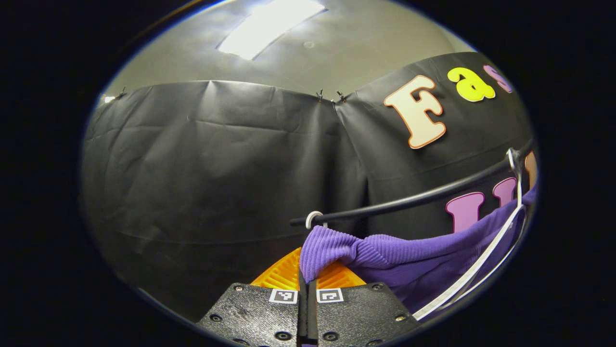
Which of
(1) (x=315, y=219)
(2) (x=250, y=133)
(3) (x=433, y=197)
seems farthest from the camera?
(2) (x=250, y=133)

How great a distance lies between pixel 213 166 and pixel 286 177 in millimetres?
205

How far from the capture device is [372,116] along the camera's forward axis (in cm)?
61.4

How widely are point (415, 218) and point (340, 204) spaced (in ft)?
0.946

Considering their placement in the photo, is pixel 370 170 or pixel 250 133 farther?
pixel 370 170

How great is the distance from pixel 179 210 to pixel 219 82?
0.569 metres

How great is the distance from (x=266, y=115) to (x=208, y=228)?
444 mm

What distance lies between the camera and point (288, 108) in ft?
1.893

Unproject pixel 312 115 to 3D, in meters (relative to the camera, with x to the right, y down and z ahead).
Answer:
(0.022, -0.310, 0.634)

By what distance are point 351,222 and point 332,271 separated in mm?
441

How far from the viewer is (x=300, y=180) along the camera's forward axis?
454 millimetres

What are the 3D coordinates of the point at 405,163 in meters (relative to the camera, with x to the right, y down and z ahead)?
(0.366, -0.058, 0.487)

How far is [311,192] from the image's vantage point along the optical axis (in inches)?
17.99

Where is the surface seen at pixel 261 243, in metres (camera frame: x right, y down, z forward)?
(-0.110, 0.180, 0.323)

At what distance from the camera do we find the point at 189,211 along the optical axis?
262 millimetres

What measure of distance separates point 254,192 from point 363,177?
1.411 feet

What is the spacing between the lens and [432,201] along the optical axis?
142 mm

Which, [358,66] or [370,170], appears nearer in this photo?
[370,170]

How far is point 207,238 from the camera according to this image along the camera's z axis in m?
0.263

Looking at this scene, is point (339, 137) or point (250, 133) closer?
point (250, 133)

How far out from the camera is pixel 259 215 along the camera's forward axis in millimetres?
349

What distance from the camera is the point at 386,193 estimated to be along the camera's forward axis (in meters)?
0.526

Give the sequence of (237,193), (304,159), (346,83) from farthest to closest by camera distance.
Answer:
(346,83)
(304,159)
(237,193)
